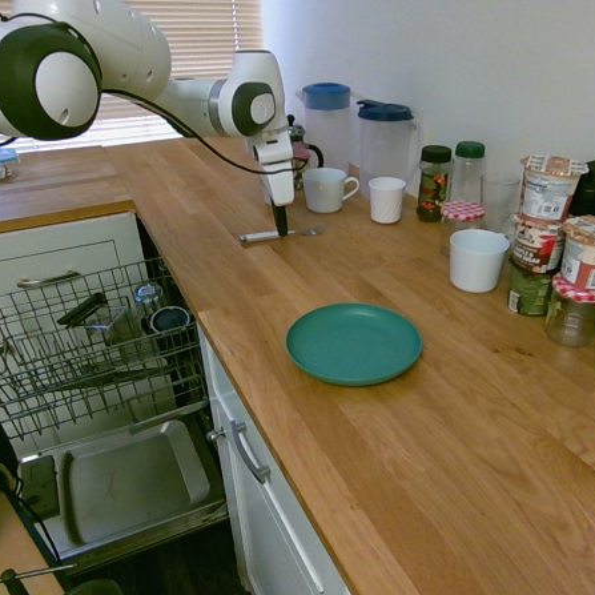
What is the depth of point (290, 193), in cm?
94.8
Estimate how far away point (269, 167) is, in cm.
92.6
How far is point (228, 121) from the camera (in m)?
0.839
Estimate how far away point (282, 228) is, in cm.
107.6
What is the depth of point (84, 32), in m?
0.557
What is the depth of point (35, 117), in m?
0.488
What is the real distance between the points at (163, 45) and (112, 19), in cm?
7.8
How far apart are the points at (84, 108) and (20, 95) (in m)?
0.059
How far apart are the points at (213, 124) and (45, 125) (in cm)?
39.0
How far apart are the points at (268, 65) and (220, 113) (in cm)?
13.2
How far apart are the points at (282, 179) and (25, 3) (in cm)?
46.3
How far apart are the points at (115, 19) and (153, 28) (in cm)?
6.3
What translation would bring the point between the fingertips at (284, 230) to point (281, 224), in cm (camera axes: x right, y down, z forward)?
-0.3, -1.0, -2.4
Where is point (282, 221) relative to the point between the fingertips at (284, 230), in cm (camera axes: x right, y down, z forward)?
0.0, -1.5, -2.8
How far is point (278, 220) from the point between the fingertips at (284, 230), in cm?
3.7
